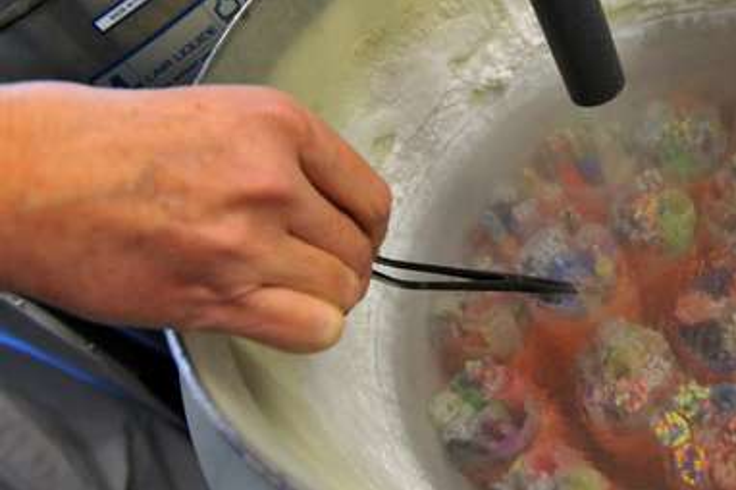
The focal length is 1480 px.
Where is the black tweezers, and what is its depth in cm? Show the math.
Location: (469, 280)
Edges: (372, 271), (575, 290)
Span in pixels = √((575 − 372)² + (290 − 271)²) = 204 px
Real span ≈ 11.0 cm
Depth = focal length × real span ÷ span in pixels = 1480 × 11.0 ÷ 204 = 79.8 cm
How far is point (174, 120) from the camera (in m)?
0.61
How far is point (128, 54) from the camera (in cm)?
87.0
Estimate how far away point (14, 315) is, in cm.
94.2
